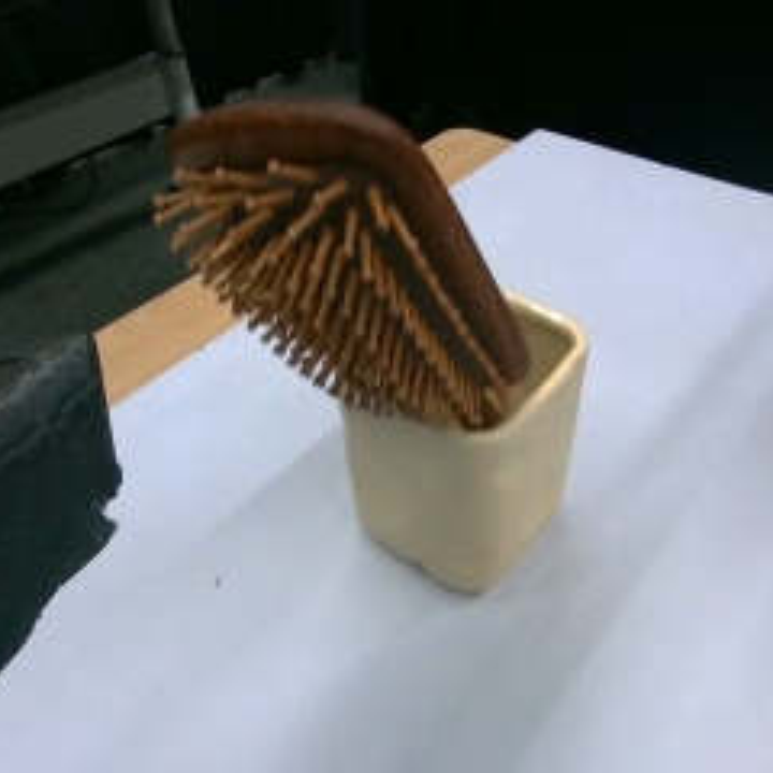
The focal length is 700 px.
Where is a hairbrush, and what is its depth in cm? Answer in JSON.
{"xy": [320, 233], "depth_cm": 17.1}
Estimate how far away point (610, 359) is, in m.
0.425
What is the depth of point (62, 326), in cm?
151.0
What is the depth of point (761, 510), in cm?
34.1
